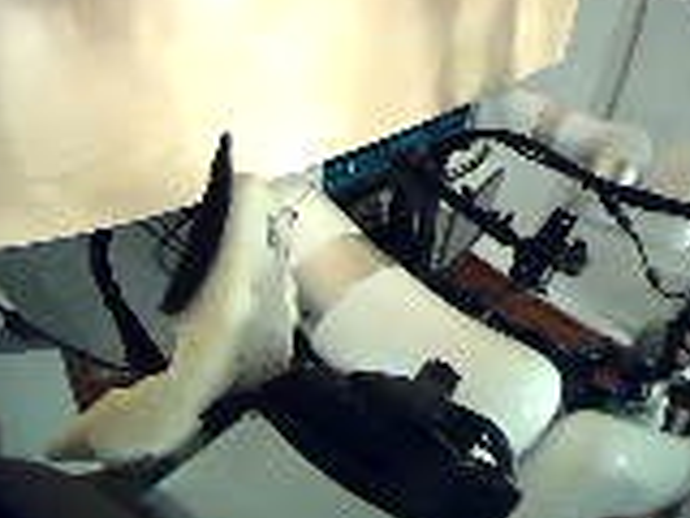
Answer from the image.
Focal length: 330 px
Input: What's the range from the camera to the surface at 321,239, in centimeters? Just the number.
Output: 28.0
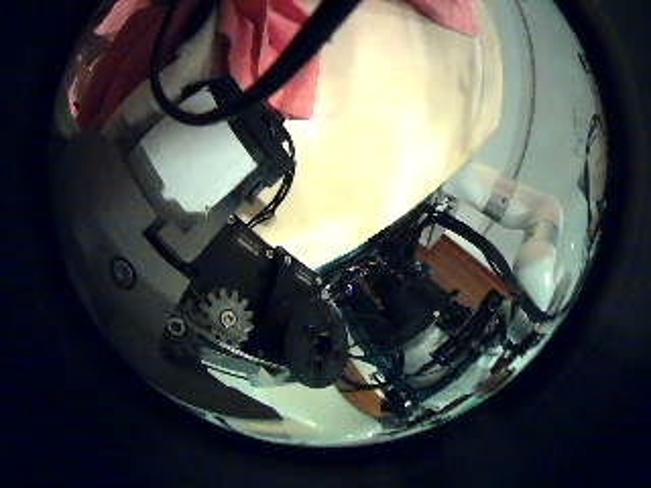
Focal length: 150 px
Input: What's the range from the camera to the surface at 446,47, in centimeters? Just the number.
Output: 11.7
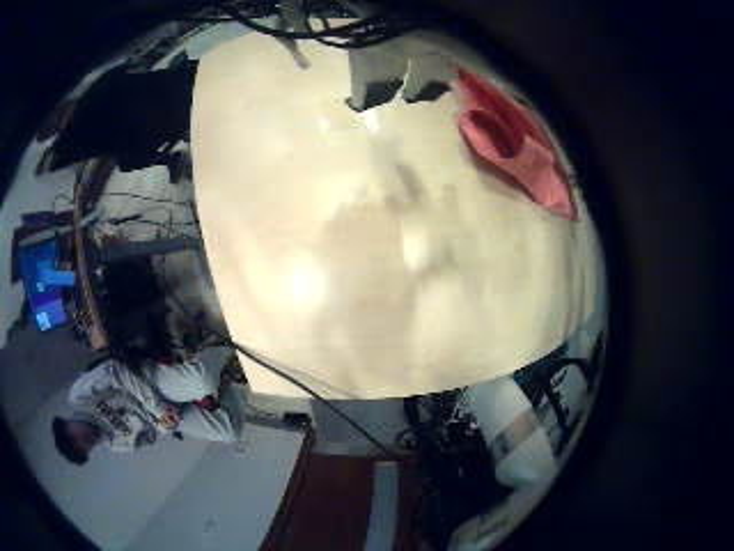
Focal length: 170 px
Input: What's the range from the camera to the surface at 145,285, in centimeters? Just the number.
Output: 133.0
